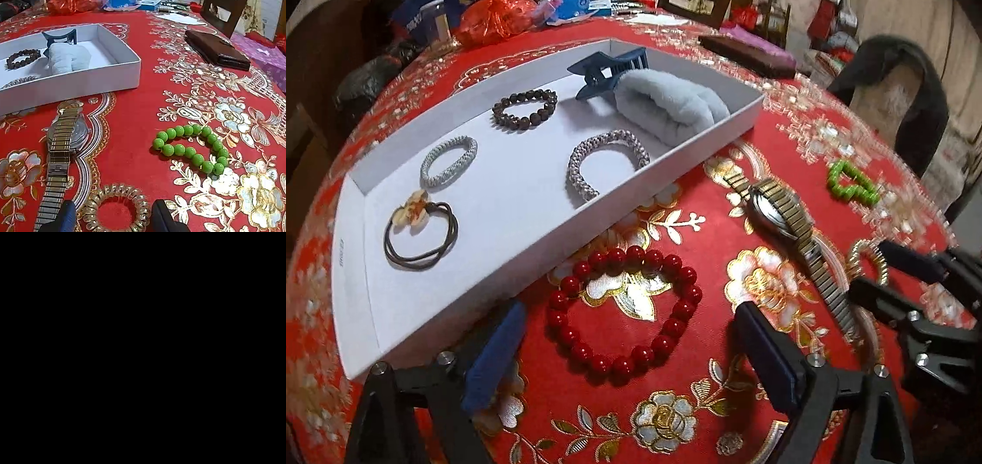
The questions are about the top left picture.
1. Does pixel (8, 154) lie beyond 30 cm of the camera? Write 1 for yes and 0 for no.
0
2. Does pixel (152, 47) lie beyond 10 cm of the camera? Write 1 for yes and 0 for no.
1
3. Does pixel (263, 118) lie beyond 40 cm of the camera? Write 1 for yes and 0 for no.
0
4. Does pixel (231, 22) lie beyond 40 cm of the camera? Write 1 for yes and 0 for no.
1
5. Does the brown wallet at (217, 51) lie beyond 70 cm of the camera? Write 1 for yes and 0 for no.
0
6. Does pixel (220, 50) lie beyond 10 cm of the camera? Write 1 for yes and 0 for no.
1
